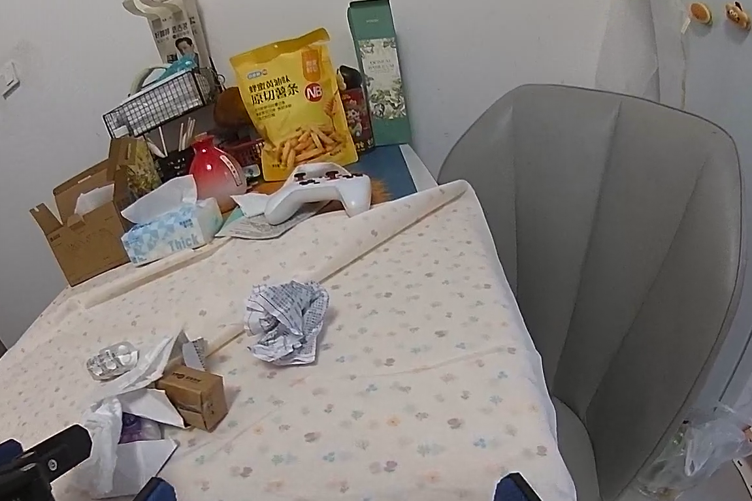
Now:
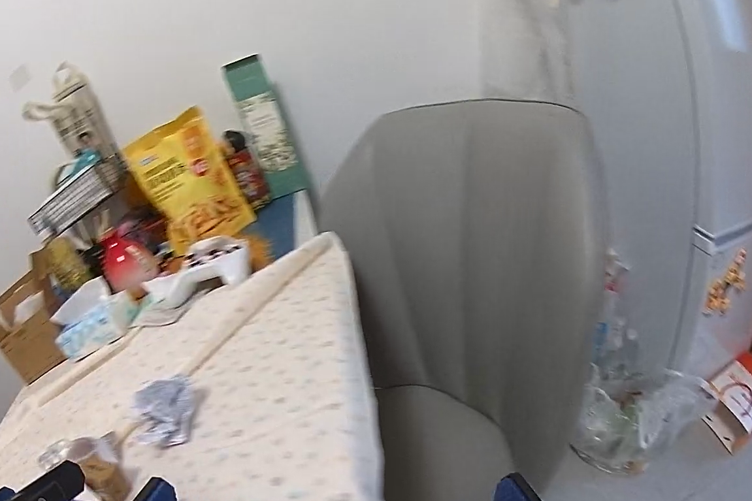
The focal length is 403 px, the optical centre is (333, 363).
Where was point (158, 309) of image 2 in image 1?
[251, 224]
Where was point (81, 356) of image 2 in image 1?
[148, 260]
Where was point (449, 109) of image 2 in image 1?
[596, 95]
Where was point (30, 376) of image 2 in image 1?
[77, 277]
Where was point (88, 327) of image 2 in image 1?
[165, 228]
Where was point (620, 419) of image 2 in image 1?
[670, 443]
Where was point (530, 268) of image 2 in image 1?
[664, 264]
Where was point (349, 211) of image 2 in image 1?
[476, 169]
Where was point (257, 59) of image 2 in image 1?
[387, 3]
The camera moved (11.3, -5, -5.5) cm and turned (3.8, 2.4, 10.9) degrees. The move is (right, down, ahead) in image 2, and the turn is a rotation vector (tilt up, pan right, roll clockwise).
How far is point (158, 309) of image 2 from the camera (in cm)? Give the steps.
Same point in image 1: (251, 224)
Lens distortion: too large to triangulate
Estimated depth ≈ 60.7 cm
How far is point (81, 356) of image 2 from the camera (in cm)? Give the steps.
Same point in image 1: (148, 260)
Lens distortion: too large to triangulate
Estimated depth ≈ 60.0 cm
